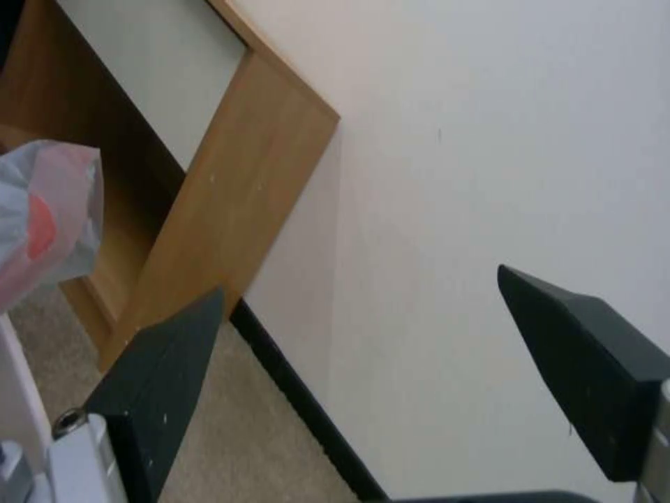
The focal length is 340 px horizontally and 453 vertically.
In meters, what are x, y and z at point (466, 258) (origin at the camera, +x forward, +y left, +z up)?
(0.642, -0.247, -0.008)

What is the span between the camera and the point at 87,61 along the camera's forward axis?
0.631 m

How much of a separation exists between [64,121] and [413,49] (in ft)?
2.267

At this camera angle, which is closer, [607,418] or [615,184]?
[607,418]

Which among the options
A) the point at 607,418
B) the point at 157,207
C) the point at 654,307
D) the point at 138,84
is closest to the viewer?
the point at 607,418

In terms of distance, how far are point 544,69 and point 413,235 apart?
1.025 ft

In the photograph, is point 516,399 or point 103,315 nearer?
point 103,315

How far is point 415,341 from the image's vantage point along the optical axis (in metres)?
0.679

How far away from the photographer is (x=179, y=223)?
467mm

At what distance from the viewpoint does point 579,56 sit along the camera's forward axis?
1.863 feet

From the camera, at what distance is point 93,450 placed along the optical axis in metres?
0.063

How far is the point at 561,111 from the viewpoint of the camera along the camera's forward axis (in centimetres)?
58.1

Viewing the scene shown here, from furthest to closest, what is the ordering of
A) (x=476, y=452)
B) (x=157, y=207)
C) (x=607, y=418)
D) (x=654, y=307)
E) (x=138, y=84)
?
1. (x=157, y=207)
2. (x=476, y=452)
3. (x=654, y=307)
4. (x=138, y=84)
5. (x=607, y=418)

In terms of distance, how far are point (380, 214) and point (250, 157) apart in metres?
0.286

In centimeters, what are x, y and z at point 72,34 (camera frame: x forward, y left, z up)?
(59.0, 46.3, 28.8)

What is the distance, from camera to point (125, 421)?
6.8 cm

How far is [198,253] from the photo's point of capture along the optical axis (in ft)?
1.803

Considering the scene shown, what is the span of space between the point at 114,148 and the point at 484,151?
2.601 feet

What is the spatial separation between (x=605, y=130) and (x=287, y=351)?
26.80 inches

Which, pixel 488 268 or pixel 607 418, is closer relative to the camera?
pixel 607 418

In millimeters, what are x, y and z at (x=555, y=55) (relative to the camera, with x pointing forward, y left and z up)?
(579, -379, 255)

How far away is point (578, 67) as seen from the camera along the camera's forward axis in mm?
570

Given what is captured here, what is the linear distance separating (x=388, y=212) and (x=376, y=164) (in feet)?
0.254
